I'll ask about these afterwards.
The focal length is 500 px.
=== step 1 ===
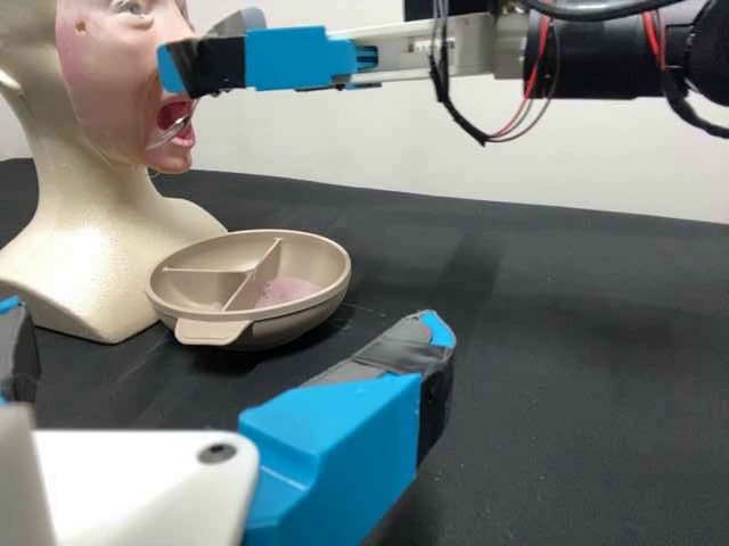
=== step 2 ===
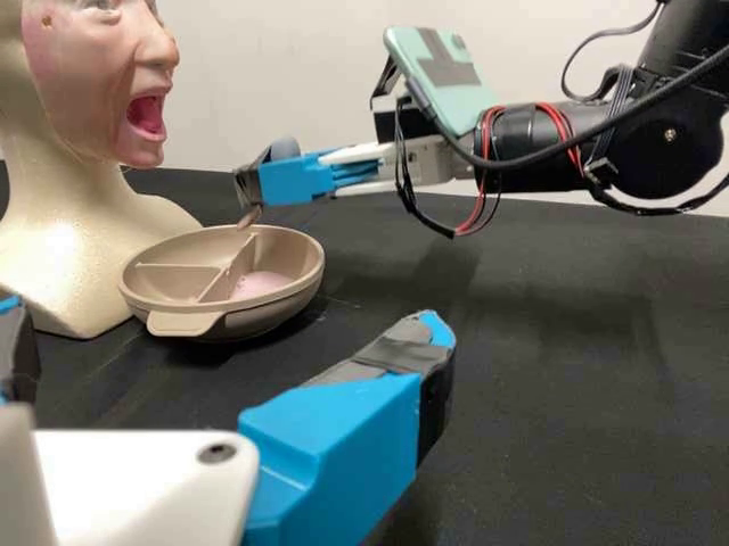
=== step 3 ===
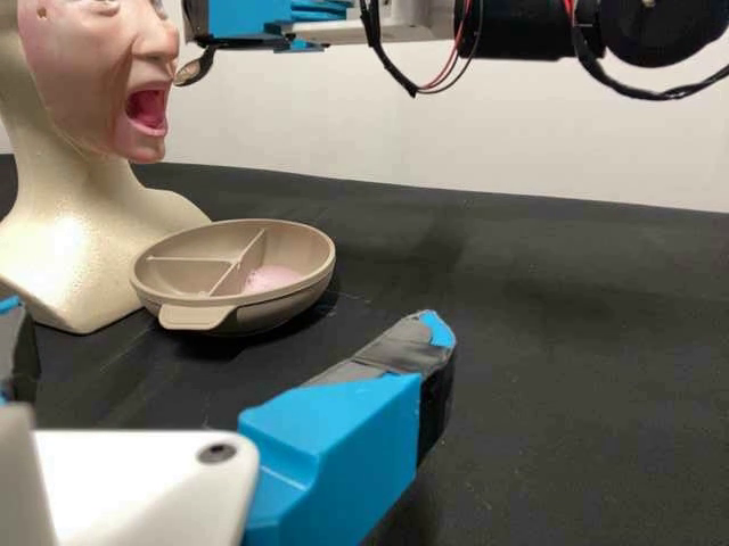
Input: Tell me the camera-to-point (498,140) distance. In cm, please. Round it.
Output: ~71 centimetres
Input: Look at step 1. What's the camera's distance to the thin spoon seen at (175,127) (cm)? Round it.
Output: ~41 centimetres
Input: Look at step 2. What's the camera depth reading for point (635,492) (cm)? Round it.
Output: ~29 centimetres
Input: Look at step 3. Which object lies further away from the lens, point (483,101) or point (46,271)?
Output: Point (483,101)
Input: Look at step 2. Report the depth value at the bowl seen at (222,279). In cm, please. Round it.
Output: ~45 centimetres
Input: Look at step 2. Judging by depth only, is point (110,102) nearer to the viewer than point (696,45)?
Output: No
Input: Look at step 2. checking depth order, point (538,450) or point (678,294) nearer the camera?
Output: Point (538,450)
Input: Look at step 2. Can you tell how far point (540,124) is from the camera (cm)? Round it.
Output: ~32 centimetres
